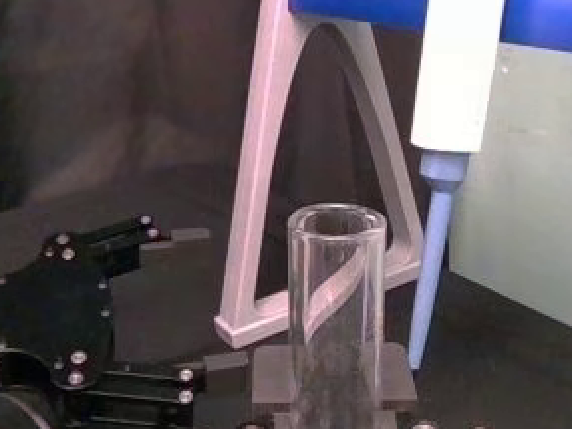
How much distance separates the camera from the test tube at column 338, row 338? Roughly is fine.
Answer:
141 mm.
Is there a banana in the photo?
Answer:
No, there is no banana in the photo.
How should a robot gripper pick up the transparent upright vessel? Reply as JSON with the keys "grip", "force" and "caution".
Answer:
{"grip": "close evenly on both sides of the wall", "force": "gentle but firm", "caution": "keep it upright and avoid knocking it, as it may break"}
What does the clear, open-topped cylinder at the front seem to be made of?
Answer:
It seems to be made of clear glass.
